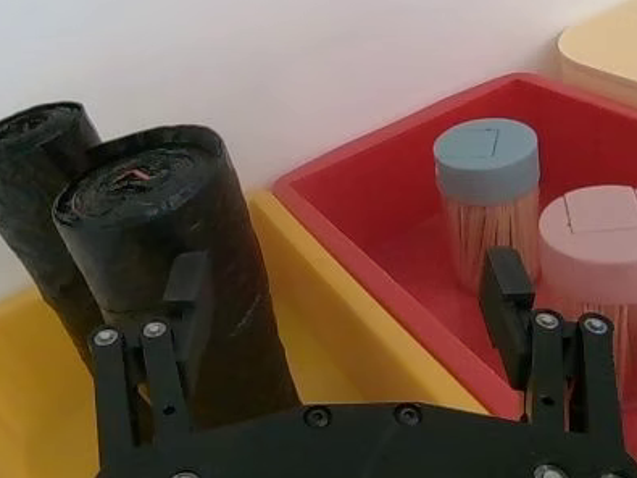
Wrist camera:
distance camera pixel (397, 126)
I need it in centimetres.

37.8 cm.

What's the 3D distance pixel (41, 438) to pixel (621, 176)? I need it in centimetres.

34.0 cm.

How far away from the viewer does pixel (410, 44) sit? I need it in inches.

14.6 in.

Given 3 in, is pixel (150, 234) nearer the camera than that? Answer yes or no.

No.

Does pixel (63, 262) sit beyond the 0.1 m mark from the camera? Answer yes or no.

Yes.

